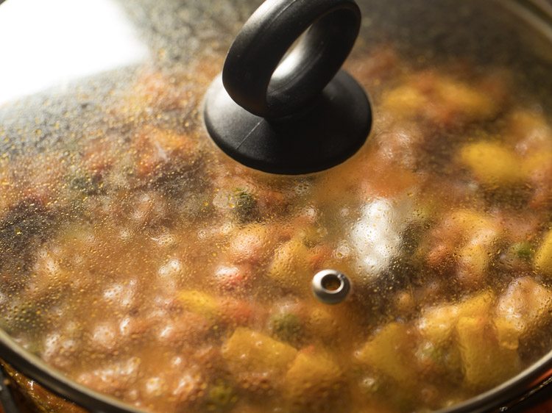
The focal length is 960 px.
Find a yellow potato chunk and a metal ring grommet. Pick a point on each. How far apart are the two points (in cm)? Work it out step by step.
Yellow potato chunk: pixel (450, 315), depth: about 31.5 cm
Metal ring grommet: pixel (330, 286), depth: about 31.8 cm
Difference across the image: about 4.0 cm
Depth difference = 31.8 - 31.5 = 0.3 cm
Total distance = sqrt(difference across the image^2 + depth difference^2) = sqrt(4.0^2 + 0.3^2) = 4.0 cm
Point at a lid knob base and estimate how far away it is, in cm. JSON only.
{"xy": [294, 132], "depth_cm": 34.3}
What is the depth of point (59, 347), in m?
0.302
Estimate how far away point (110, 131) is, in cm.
35.2
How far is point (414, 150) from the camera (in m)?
0.355
